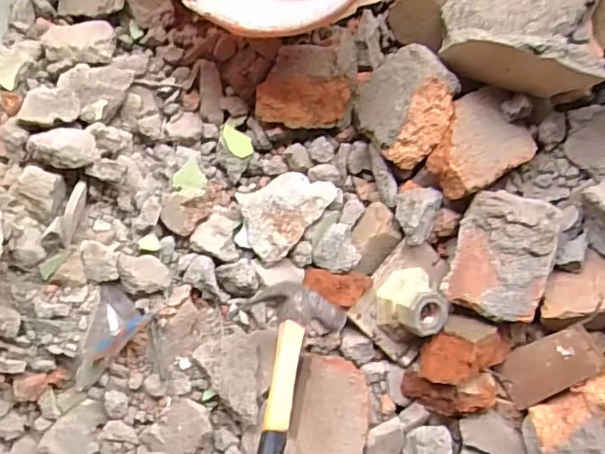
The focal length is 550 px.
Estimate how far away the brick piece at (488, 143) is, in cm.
64.2
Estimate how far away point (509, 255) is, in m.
0.618
